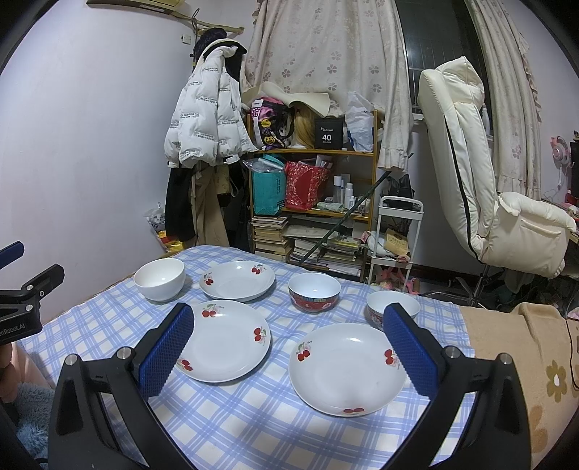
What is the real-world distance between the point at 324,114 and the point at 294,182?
0.41 meters

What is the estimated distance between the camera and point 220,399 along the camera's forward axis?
0.849 feet

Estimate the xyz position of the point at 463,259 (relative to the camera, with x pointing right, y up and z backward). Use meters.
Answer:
(1.142, -0.130, -1.135)

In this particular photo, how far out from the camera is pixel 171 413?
0.22 meters

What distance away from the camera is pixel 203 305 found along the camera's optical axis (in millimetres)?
420

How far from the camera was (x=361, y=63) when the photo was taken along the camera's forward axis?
947 millimetres

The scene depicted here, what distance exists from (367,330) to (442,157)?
2.490 ft

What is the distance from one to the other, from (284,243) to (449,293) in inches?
39.63

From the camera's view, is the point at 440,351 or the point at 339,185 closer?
the point at 440,351

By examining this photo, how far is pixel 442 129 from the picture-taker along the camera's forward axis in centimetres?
59.4

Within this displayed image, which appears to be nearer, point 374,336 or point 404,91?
point 374,336

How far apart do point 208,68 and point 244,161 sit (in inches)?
23.35

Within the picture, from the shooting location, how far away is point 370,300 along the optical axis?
0.43 meters

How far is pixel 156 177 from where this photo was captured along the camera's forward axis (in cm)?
123.8

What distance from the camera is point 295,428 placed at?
8.72 inches

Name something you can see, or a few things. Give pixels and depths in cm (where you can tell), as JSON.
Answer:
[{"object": "beige flowered blanket", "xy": [525, 347]}, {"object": "cream recliner", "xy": [481, 181]}, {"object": "plain white bowl", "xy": [159, 278]}, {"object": "small white cart", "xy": [398, 231], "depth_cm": 105.4}]

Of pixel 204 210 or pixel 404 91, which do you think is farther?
pixel 204 210

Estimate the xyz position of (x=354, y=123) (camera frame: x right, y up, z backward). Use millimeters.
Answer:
(322, 573, -957)
